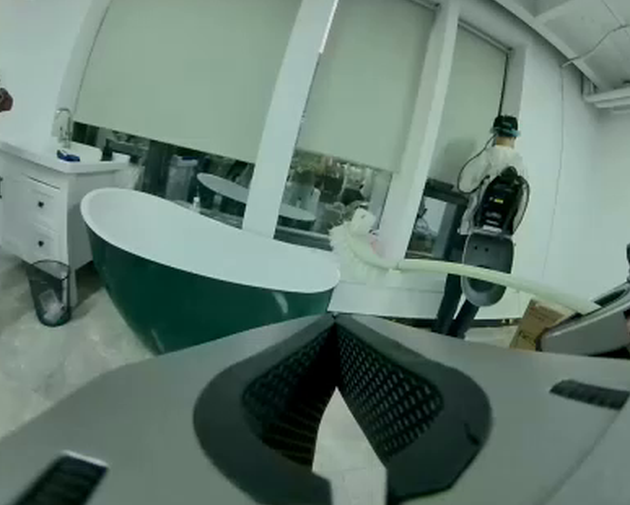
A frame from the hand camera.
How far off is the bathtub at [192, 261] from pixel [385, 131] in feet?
4.9
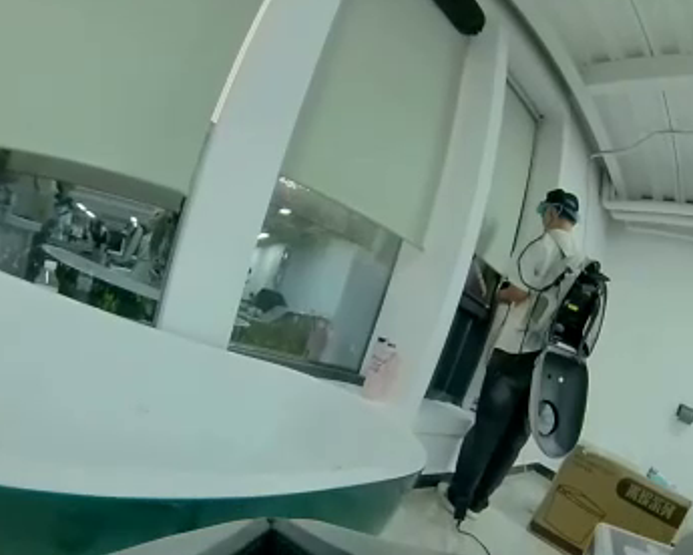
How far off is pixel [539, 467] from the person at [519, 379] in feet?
6.5
